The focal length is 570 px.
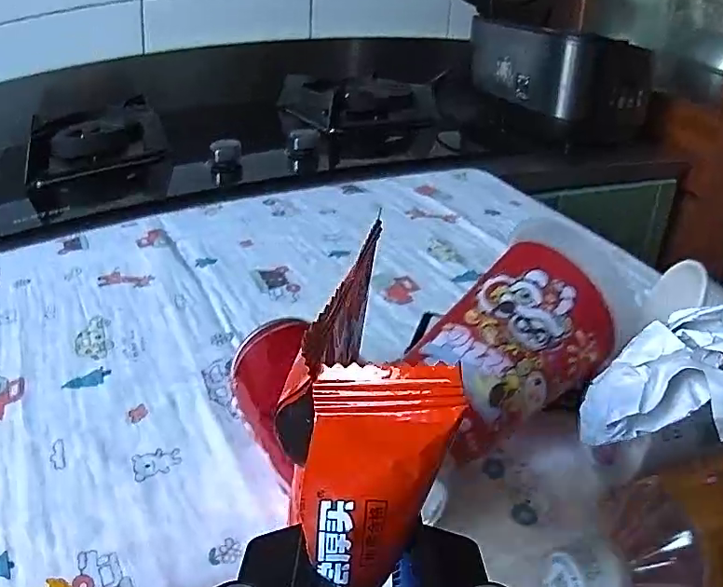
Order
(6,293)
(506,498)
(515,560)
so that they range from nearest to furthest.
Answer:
(515,560)
(506,498)
(6,293)

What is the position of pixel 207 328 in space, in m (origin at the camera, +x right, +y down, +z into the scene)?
(-0.101, 0.022, 0.369)

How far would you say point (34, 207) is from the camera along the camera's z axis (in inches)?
23.20

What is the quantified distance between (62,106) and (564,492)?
971 mm

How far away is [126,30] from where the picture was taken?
877 mm

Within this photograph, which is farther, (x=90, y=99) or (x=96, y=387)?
(x=90, y=99)

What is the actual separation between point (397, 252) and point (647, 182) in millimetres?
636

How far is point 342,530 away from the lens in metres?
0.083

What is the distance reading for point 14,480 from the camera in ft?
0.811

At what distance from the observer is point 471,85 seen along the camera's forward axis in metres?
0.957

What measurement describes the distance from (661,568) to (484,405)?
3.99 inches

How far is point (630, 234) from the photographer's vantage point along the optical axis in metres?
0.919

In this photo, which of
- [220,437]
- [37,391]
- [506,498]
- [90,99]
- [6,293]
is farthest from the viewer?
[90,99]

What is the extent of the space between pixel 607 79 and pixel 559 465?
28.74 inches

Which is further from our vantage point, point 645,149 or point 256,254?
point 645,149

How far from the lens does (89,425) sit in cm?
28.6

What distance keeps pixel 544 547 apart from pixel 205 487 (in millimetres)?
159

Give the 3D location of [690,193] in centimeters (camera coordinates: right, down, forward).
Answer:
(62.0, -20.1, 95.3)

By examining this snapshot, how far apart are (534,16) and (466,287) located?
833mm

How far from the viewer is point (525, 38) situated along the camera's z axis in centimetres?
83.0

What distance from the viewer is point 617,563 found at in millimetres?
184

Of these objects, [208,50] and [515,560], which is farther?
[208,50]

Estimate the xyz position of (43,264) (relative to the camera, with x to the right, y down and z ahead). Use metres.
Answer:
(-0.276, -0.030, 0.447)
